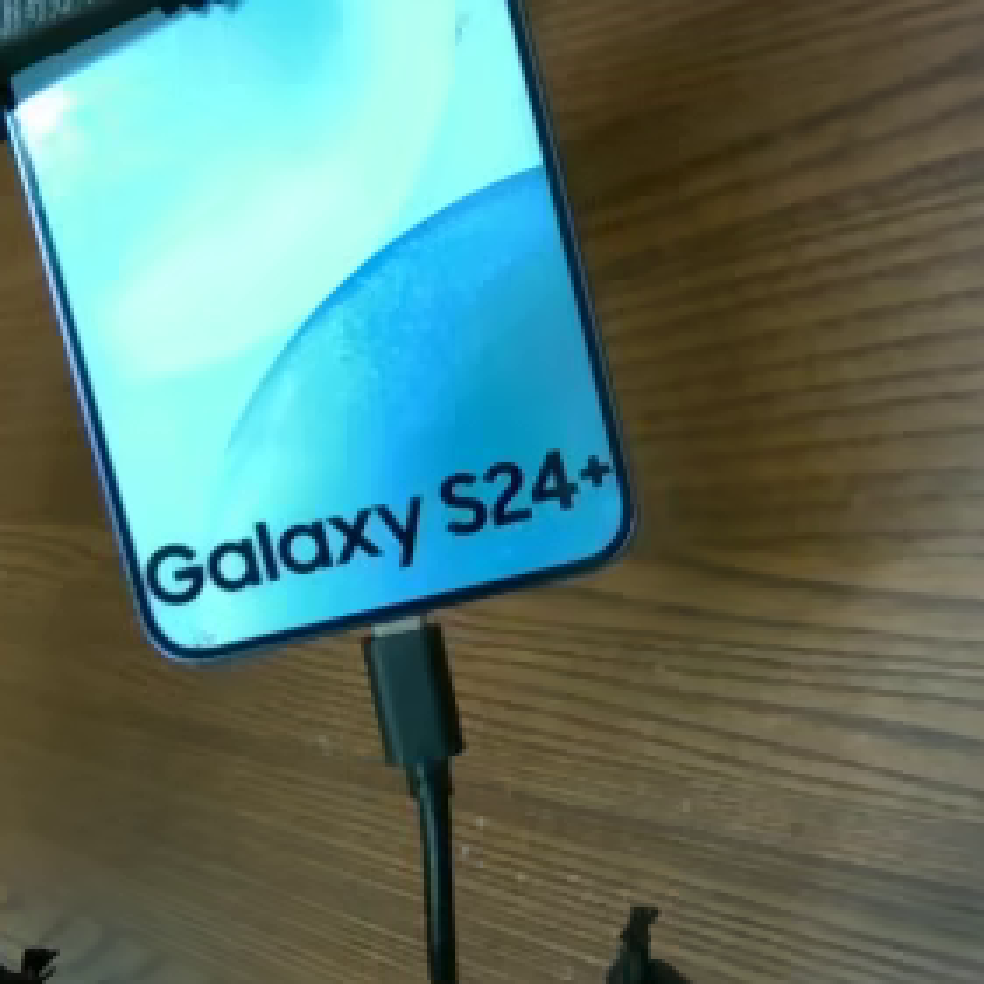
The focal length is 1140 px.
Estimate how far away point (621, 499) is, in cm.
16.5
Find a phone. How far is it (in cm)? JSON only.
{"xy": [309, 239], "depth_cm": 16.4}
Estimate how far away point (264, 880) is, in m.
0.399
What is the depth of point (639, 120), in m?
0.312
